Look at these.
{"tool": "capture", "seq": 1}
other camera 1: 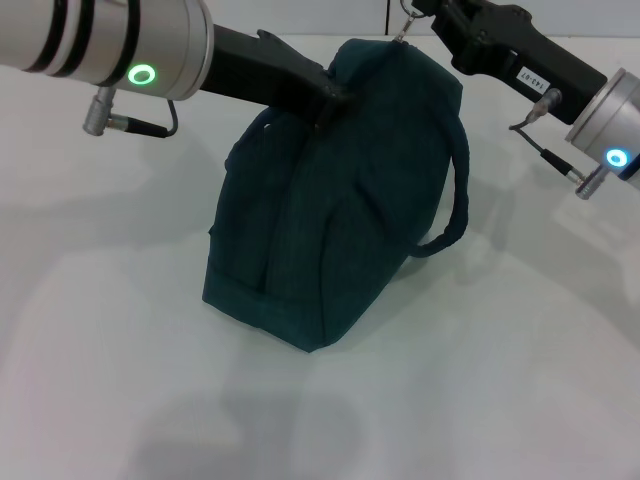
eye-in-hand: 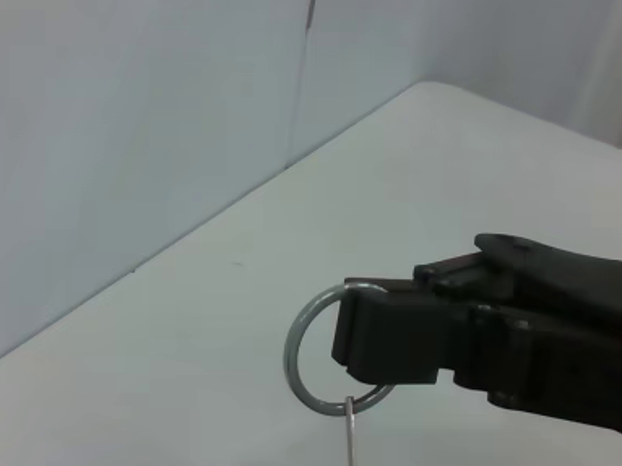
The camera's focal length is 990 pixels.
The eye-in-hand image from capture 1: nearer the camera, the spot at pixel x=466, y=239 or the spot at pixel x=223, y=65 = The spot at pixel x=223, y=65.
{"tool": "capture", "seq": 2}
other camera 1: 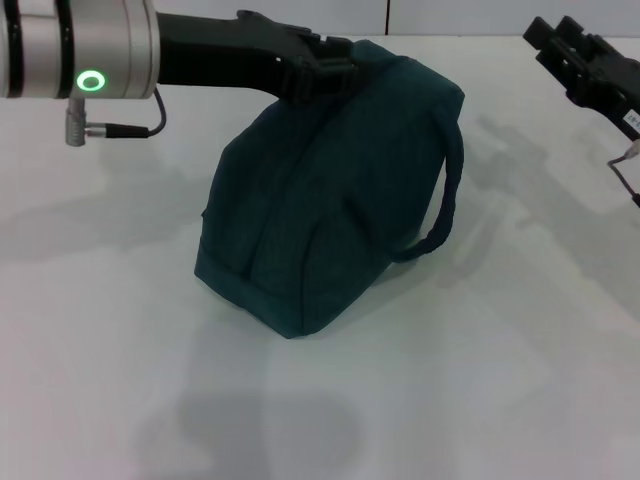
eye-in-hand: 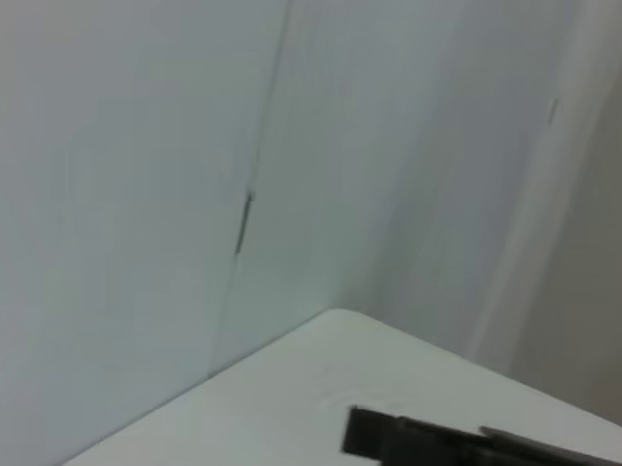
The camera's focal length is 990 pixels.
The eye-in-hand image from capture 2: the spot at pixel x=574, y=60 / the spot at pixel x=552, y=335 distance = 49.5 centimetres.
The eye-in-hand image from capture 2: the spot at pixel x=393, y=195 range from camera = 89.1 centimetres.
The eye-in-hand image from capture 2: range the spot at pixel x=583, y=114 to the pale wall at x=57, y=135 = 103.8 centimetres.
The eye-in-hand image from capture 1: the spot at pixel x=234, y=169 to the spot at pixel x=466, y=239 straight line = 16.0 centimetres.
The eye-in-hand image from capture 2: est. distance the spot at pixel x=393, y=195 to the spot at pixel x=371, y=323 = 11.7 centimetres.
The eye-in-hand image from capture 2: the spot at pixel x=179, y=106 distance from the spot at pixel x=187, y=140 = 2.7 centimetres.
